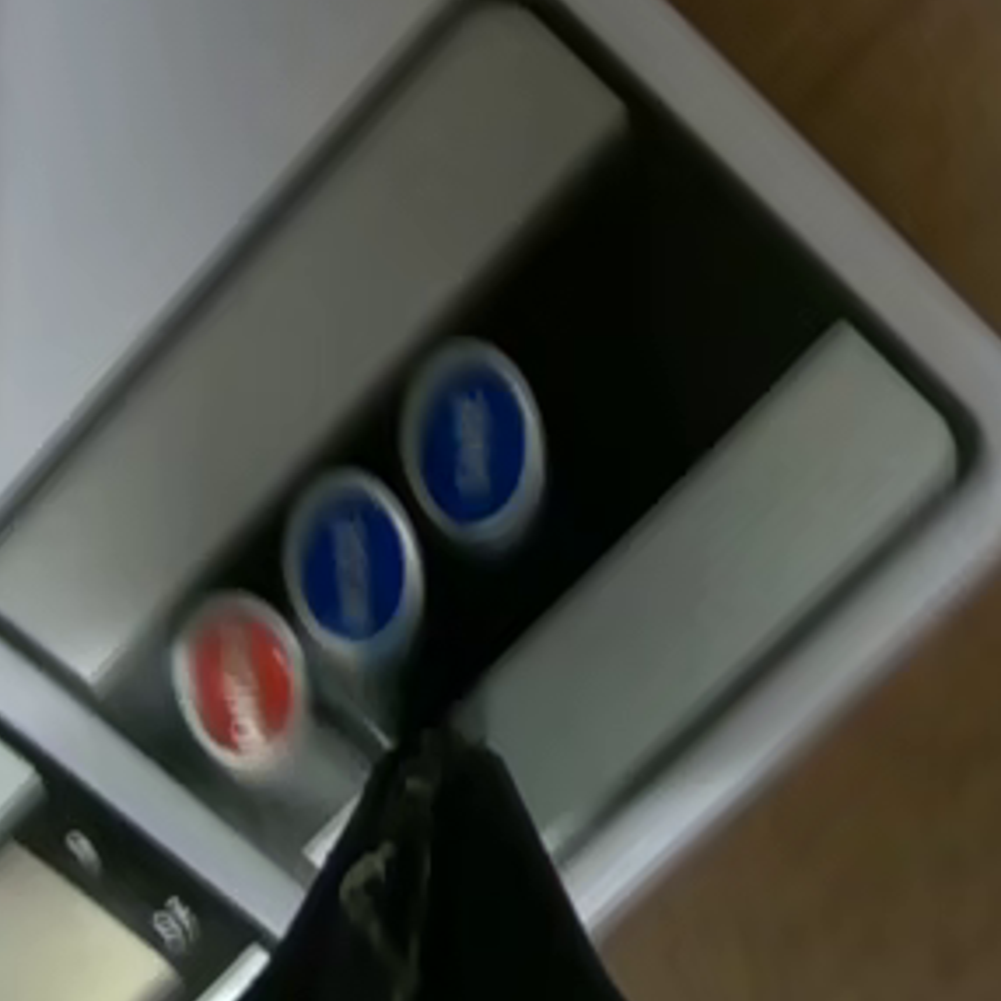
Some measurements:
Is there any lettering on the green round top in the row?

No top is green; they're blue and red.

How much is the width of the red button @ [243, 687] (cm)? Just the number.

1.4

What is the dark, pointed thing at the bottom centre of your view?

Probably a gripper finger

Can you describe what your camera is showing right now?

I see a blurry close-up of a silver-grey device or casing with a dark recess between two grey panels. Three round-topped cylinders with coloured ends sit in a row in the recess. A brown surface is visible beside the casing.

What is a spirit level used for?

It is used to check whether a surface is perfectly horizontal or vertical.

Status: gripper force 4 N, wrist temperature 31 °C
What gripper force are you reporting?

My gripper force is 4 N.

